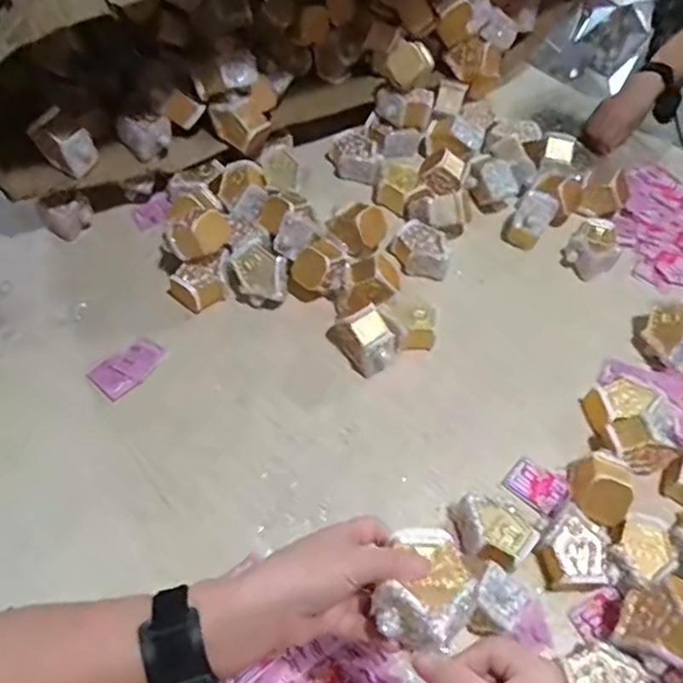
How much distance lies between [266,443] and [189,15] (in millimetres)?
539

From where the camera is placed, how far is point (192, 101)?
2.893 ft

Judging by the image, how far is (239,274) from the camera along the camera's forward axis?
85.0 centimetres

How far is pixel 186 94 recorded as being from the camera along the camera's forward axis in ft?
2.87

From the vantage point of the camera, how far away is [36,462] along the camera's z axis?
77.0cm

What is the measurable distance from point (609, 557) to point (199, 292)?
0.57 meters

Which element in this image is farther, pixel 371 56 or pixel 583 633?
pixel 371 56

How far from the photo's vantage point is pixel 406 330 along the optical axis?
0.80 meters

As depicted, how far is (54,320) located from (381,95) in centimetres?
59.0

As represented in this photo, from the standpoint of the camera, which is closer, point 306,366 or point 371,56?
point 306,366

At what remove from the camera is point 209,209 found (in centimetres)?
82.2

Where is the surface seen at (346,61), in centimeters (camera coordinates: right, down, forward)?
(0.7, -43.4, 100.0)

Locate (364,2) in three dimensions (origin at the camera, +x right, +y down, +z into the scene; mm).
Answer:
(34, -495, 942)

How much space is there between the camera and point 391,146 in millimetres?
1045

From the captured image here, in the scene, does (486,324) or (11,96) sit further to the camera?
(486,324)

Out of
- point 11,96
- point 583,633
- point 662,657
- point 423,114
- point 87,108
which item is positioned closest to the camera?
point 662,657

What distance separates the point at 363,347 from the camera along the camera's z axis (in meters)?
0.78

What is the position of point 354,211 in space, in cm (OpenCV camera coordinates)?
(1.8, -18.0, 89.1)

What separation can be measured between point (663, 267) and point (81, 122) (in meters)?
0.83

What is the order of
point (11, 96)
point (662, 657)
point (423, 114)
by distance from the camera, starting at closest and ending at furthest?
point (662, 657) → point (11, 96) → point (423, 114)

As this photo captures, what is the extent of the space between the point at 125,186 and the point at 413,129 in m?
0.45

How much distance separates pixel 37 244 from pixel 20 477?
1.079 feet

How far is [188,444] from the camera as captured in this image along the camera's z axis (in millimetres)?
783
